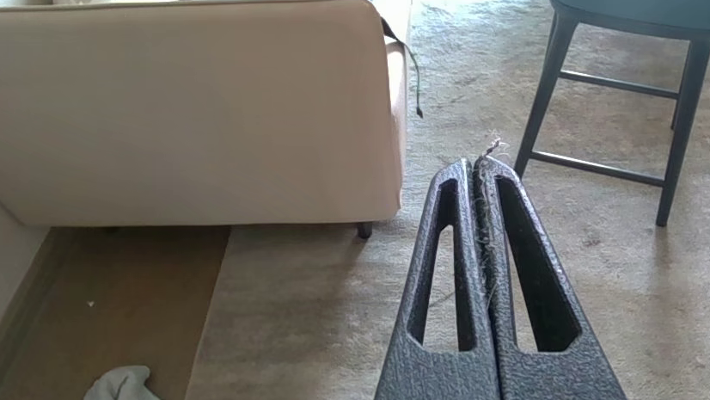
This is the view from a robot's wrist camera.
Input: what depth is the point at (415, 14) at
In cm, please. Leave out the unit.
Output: 195.7
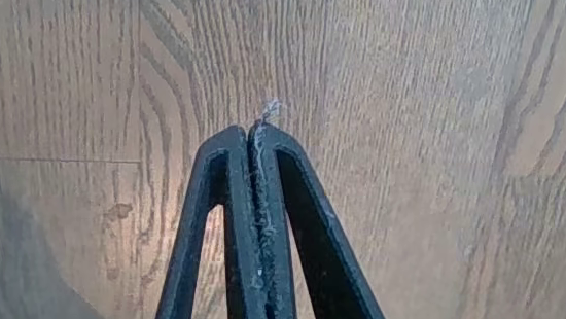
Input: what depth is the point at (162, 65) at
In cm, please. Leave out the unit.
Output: 43.6
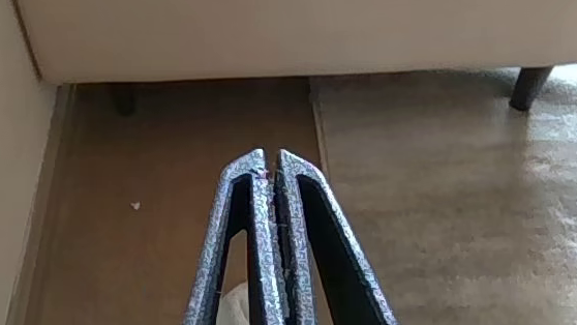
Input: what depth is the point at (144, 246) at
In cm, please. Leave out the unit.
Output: 93.4
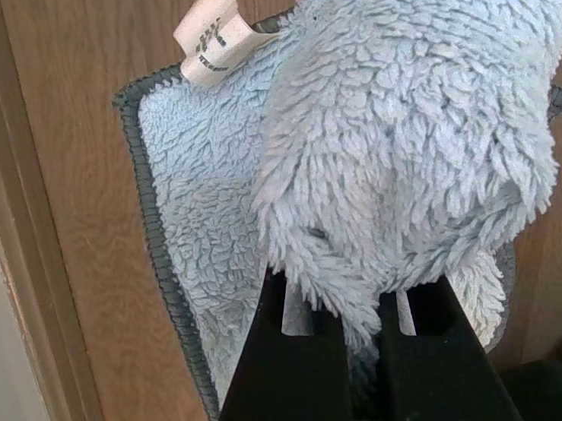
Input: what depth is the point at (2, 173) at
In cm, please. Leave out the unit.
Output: 42.6
